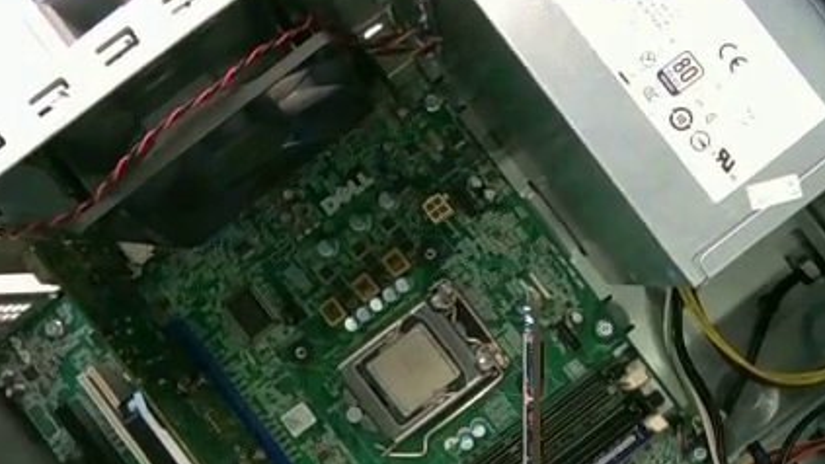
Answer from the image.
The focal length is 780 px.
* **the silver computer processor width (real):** 0.066 meters
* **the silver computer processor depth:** 0.353 meters
